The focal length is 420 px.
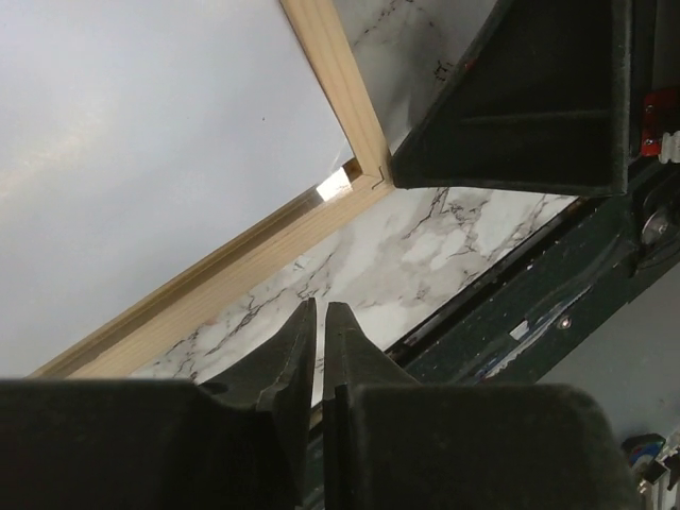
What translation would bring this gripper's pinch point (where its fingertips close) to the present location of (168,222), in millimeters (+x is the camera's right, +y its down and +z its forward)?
(-55, -32, -4)

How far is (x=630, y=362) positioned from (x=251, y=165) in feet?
1.452

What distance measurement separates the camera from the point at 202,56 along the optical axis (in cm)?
13.1

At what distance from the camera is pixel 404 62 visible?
0.574 ft

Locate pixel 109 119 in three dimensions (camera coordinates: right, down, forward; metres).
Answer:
(-0.073, -0.044, 0.129)

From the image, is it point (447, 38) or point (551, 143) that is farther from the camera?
point (447, 38)

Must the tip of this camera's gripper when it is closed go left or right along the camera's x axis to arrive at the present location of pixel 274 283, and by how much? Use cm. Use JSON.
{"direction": "left", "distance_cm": 2.5}

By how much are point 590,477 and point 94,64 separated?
0.150 meters

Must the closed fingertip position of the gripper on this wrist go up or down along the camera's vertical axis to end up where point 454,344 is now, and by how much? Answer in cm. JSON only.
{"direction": "down", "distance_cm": 3.8}

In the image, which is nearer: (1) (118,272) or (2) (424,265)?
(1) (118,272)

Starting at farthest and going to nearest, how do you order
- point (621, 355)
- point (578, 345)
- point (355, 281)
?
point (621, 355)
point (578, 345)
point (355, 281)

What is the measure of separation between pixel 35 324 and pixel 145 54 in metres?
0.098

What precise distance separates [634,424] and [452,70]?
0.530 m

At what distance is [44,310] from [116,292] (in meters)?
0.023

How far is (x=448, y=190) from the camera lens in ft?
0.710

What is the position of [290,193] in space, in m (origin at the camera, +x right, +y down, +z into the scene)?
(-0.020, -0.025, 0.158)

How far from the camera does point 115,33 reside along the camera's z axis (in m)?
0.121

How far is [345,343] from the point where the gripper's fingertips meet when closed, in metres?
0.050

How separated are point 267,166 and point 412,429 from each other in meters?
0.132

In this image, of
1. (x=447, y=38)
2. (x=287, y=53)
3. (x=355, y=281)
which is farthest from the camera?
(x=355, y=281)

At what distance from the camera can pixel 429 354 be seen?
10.69 inches

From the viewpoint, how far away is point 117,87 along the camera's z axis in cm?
12.6

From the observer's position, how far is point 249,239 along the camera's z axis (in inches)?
6.40

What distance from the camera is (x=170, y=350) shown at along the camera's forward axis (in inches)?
7.29

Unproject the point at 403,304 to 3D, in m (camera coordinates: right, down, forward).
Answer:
(0.034, 0.025, 0.238)

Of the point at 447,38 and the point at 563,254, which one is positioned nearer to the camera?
the point at 447,38

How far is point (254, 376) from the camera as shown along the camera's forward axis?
8.1cm
